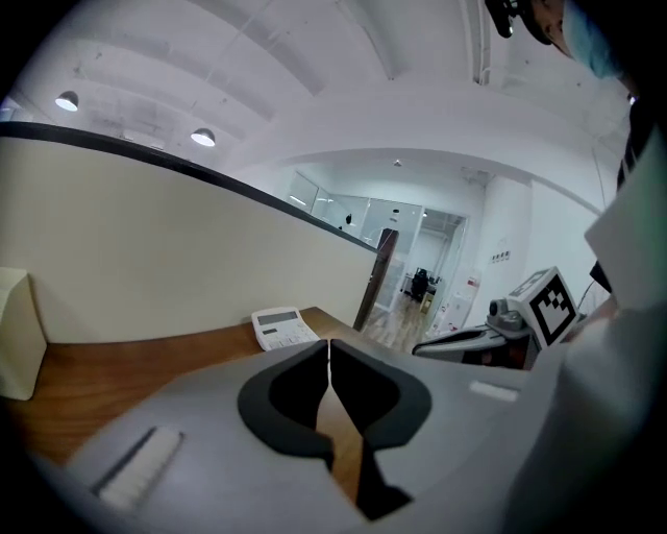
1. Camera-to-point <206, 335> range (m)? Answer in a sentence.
The estimated depth of point <206, 335> from the camera is 0.22 m.
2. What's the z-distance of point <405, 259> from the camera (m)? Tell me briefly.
The image puts point <405, 259> at a depth of 3.13 m.
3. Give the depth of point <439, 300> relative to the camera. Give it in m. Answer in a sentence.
From the viewpoint of this photo, point <439, 300> is 2.77 m away.
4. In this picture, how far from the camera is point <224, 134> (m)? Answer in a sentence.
From where the picture was taken, point <224, 134> is about 2.83 m away.
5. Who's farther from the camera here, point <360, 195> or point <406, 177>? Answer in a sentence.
Of point <360, 195> and point <406, 177>, the one sitting further away is point <360, 195>.
